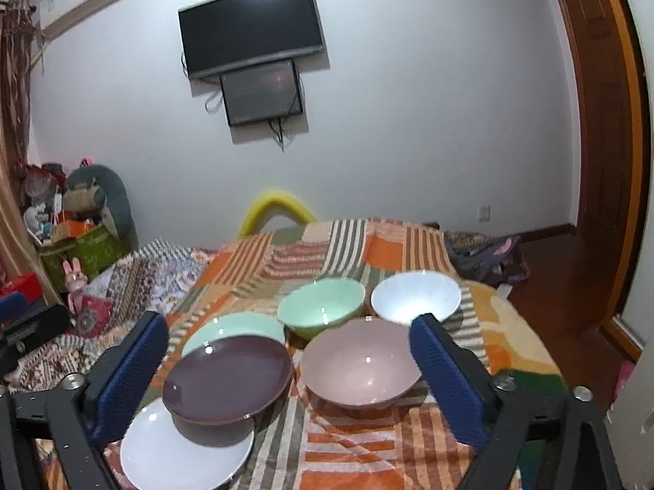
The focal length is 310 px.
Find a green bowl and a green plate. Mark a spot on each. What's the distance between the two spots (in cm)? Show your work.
Green bowl: at (322, 305), depth ≈ 53.3 cm
Green plate: at (249, 323), depth ≈ 55.8 cm
Difference across the image ≈ 13.7 cm
Depth difference = 55.8 − 53.3 = 2.5 cm
Distance = √(difference across the image² + depth difference²) = √(13.7² + 2.5²) = 13.9 cm
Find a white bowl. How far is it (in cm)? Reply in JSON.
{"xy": [404, 295], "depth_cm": 50.0}
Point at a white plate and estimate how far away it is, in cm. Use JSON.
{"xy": [173, 458], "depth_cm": 30.8}
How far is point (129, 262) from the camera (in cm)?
107.8
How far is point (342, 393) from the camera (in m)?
0.364
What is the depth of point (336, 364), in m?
0.396
